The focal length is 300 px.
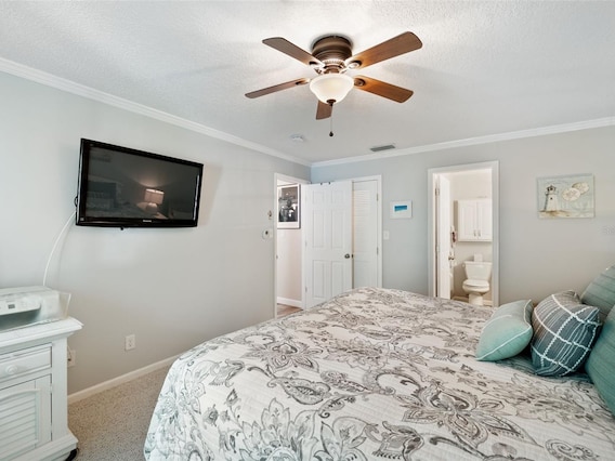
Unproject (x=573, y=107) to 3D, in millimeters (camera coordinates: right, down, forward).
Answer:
(2324, -1079, 2775)

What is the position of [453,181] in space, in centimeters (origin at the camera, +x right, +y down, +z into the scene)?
(255, -87, 548)

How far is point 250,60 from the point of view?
1.91 meters

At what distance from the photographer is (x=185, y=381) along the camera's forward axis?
51.9 inches

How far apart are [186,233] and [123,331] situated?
3.40ft

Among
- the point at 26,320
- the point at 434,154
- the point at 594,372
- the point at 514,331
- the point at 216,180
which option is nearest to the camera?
the point at 594,372

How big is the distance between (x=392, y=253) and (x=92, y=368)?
352 cm

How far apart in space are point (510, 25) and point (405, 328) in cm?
175

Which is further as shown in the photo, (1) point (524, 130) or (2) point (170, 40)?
(1) point (524, 130)

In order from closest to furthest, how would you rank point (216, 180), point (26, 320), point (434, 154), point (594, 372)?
point (594, 372), point (26, 320), point (216, 180), point (434, 154)

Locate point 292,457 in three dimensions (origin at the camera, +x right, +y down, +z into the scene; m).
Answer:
(-0.05, 0.73, 0.98)

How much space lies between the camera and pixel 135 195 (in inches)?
97.4

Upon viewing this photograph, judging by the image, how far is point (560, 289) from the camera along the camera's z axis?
3.30 m

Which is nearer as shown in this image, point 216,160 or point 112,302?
point 112,302

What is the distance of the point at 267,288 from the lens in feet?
13.3

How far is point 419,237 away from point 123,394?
3.57m

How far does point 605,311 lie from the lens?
1.36 m

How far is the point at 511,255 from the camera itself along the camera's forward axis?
3.50 meters

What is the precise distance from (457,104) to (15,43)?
10.3 feet

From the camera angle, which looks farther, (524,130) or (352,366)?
(524,130)

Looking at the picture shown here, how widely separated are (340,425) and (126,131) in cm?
272

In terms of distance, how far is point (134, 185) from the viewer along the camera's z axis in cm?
246

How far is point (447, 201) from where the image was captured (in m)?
4.48
